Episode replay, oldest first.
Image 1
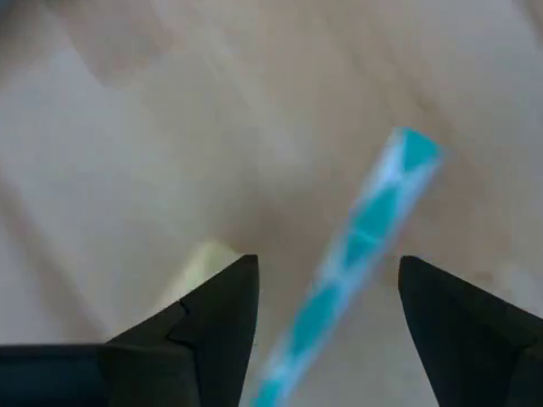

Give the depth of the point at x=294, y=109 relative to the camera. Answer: Approx. 12.2 cm.
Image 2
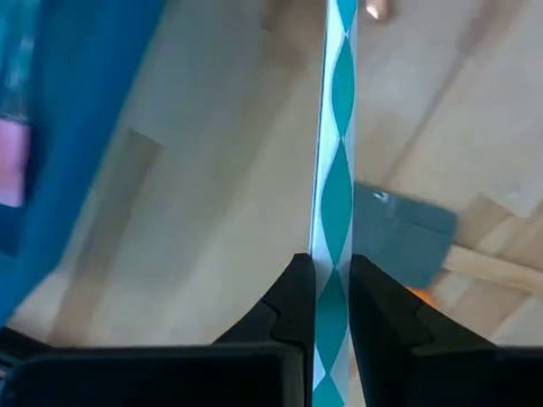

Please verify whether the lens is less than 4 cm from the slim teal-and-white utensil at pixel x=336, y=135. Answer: No.
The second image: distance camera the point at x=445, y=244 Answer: Approx. 24.5 cm.
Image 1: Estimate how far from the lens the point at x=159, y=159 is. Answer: Approx. 12.4 cm.
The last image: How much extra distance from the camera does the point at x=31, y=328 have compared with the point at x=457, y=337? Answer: Approx. 25.1 cm.
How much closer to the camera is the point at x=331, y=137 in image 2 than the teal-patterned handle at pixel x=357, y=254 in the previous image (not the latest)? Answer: 2.4 cm.
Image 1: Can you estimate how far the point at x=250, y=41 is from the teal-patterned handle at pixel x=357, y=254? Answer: Approx. 7.9 cm.
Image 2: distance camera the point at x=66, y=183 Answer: Approx. 25.3 cm.
